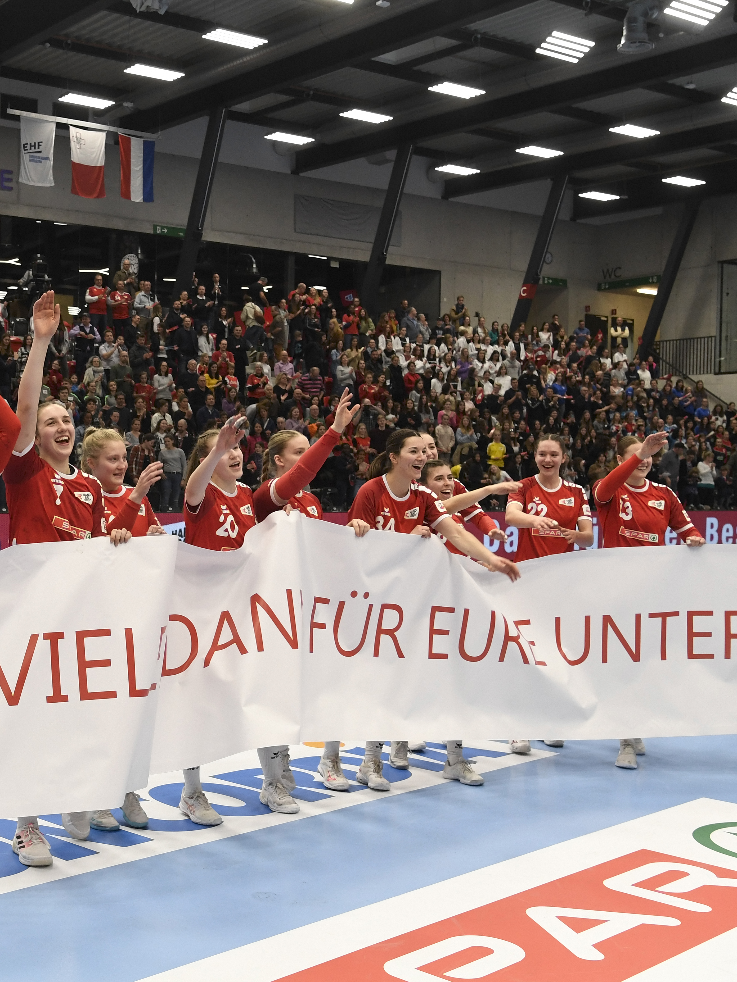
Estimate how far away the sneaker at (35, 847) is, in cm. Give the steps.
Edge pixels: (32, 822), (32, 866)
Actual size parallel to the image plane ≈ 17.3 cm
Size in the image = 866 − 822 = 44 px
Focal length ≈ 1390 px
Depth = focal length × actual size / size in the image = 1390 × 17.3 / 44 = 546.5 cm
